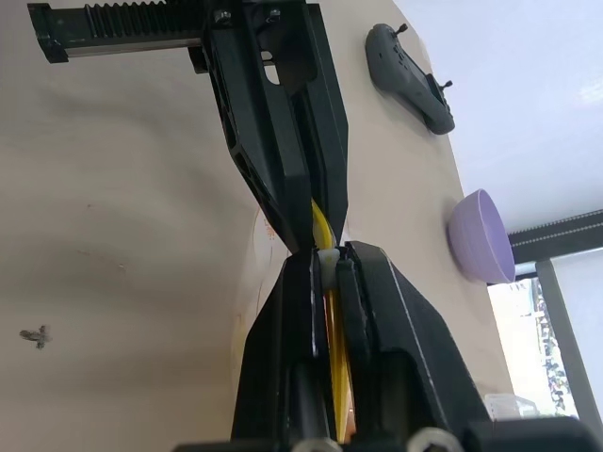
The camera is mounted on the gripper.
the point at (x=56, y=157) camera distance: 12.9 cm
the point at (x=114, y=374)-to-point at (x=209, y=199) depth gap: 4.8 cm
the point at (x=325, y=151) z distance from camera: 10.7 cm
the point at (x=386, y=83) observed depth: 42.1 cm
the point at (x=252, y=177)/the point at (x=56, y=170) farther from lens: the point at (x=56, y=170)
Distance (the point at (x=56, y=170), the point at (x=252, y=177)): 7.5 cm
